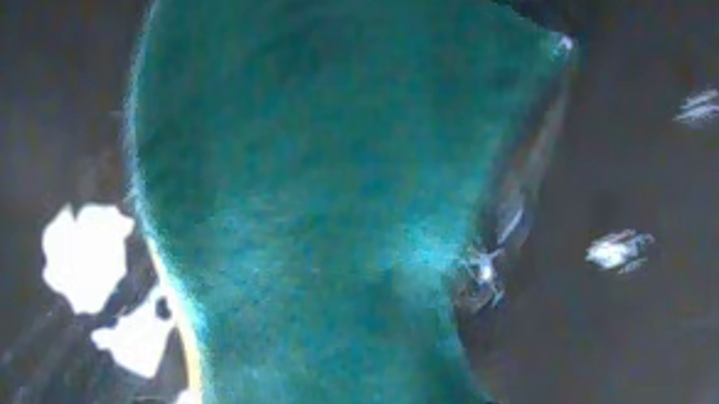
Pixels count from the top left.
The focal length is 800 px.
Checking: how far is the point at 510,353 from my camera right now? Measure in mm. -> ~174 mm
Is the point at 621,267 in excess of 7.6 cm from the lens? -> yes
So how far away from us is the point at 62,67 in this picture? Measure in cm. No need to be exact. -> ~15 cm
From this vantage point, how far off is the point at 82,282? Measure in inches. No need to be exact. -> ~6 in
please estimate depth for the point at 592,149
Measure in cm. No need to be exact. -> ~16 cm
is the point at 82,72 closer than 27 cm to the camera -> yes
